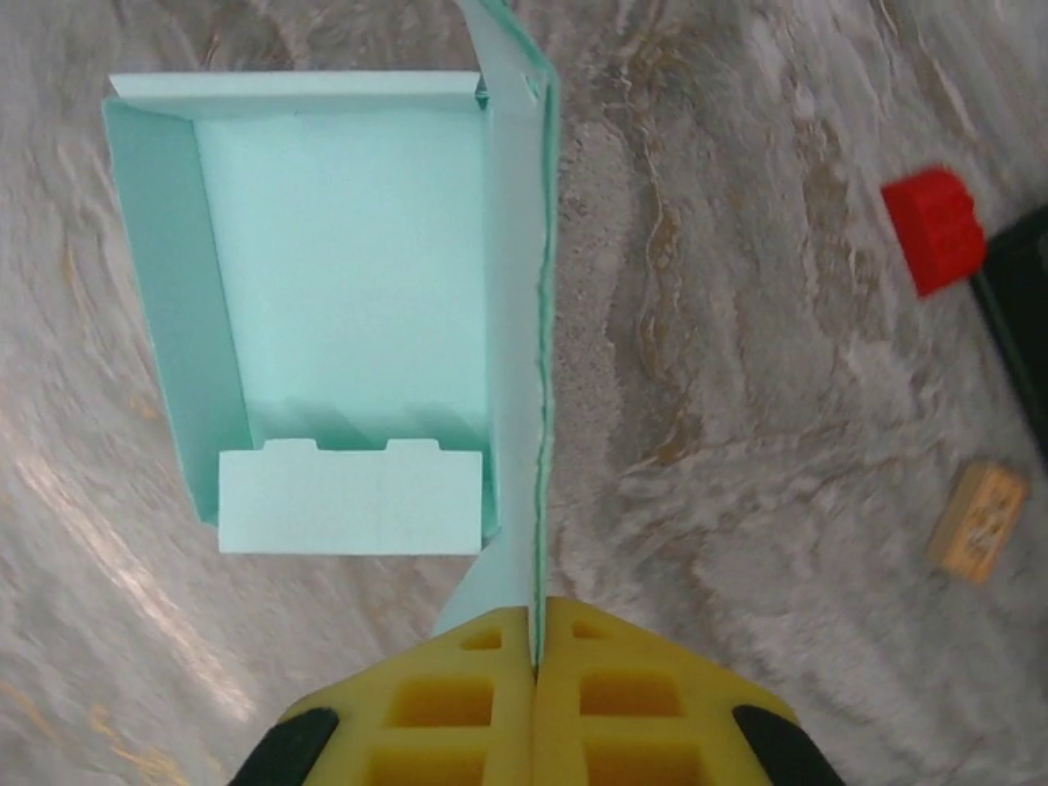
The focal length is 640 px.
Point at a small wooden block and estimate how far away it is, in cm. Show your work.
Location: (980, 519)
Edge pixels: (953, 575), (1002, 466)
Span in pixels = sqrt((1002 - 953)^2 + (575 - 466)^2) = 120 px
Real span ≈ 6.5 cm
Depth = focal length * real span / span in pixels = 640 * 6.5 / 120 = 34.7 cm
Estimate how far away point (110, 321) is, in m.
0.257
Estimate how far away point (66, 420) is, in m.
0.254
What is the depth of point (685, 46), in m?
0.309
